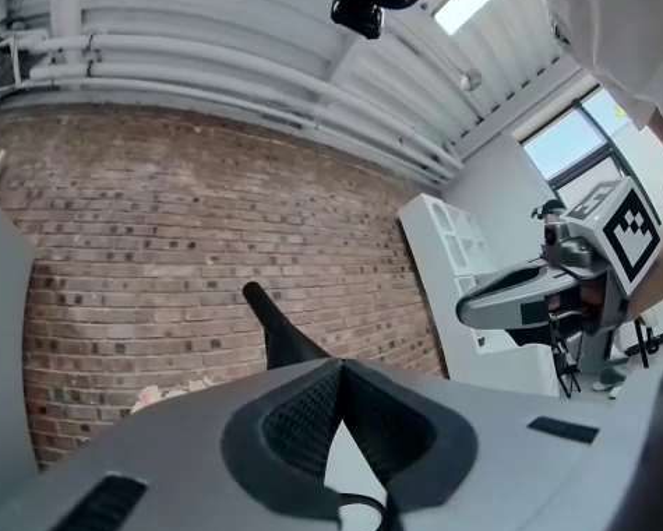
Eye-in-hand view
I'm wondering how far the surface at (177,274) is from the surface at (408,271). In mm, please.

1440 mm

I'm wondering how far the surface at (444,178) is from the surface at (390,253). In mm, please.

1693 mm

I'm wondering how far the surface at (373,442) is from the surface at (208,140). In mm, please.

1517 mm

What is the distance between the camera and the surface at (444,178)? In mm, please.

2381 mm

Which of the surface at (292,228) and the surface at (408,271) is at the front, depth-wise?

the surface at (292,228)

Camera-to-surface at (177,274) range? In mm, please.

772 mm

